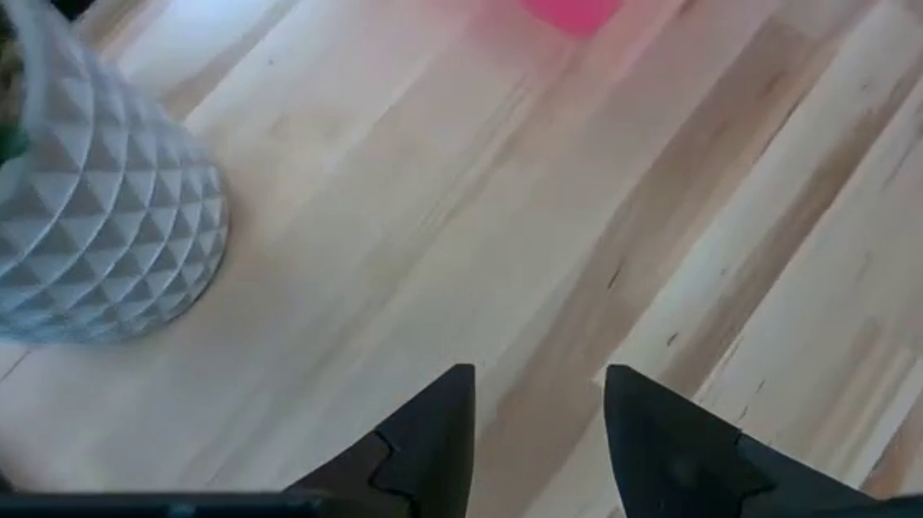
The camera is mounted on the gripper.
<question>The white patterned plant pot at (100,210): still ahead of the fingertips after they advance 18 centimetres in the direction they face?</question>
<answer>no</answer>
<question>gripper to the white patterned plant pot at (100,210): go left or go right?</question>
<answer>left</answer>
